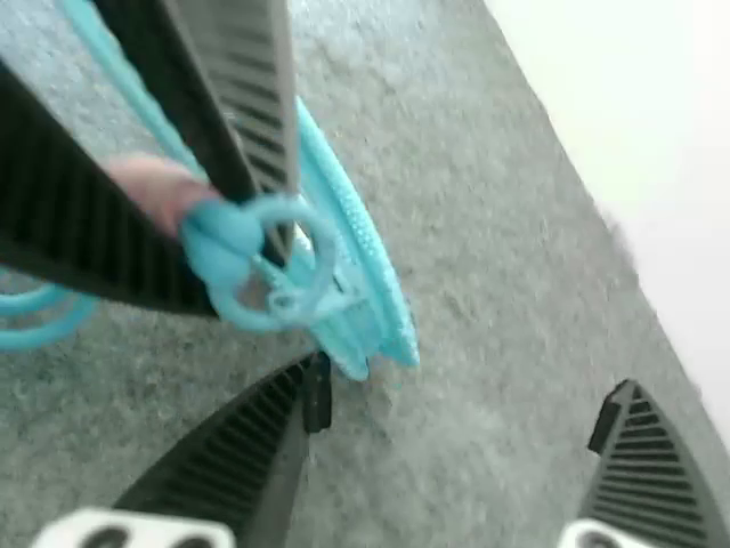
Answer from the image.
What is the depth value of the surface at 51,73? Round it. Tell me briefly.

Maybe 11 in.

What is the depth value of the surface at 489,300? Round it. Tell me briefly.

Maybe 14 in.

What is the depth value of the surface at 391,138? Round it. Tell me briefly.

Maybe 15 in.

